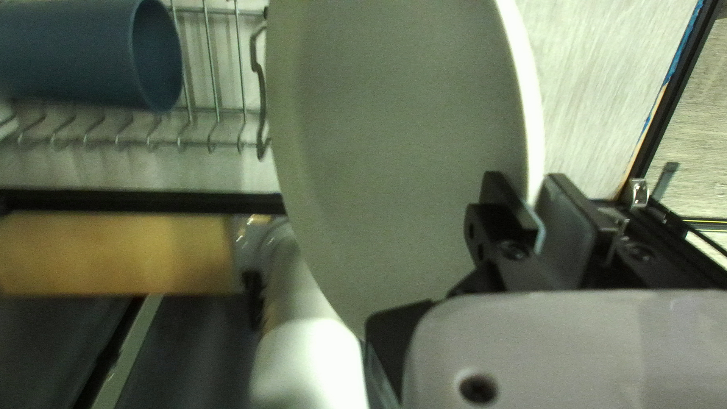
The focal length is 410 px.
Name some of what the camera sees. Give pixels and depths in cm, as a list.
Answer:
- white plate [392,142]: 21.0 cm
- blue cup [85,53]: 27.7 cm

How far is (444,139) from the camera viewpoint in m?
0.187

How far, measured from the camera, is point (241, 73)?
0.389 meters

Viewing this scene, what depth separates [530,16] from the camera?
1.272ft

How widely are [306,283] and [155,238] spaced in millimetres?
213

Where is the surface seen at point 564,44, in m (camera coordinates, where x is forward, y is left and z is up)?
(0.403, -0.201, 0.158)

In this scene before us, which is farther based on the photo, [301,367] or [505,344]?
[301,367]

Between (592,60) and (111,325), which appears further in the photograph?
(111,325)

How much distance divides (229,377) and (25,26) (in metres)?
0.577

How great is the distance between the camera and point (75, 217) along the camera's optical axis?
0.461m

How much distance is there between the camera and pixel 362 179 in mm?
230

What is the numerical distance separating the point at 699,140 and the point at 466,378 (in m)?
1.847

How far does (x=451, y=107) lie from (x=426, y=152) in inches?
1.04

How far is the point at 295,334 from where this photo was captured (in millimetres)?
347

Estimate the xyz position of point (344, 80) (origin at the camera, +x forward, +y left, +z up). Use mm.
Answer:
(215, 8, 65)

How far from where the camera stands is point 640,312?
77 mm

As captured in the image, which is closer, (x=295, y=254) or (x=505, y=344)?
(x=505, y=344)

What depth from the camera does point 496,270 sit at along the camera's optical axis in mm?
109
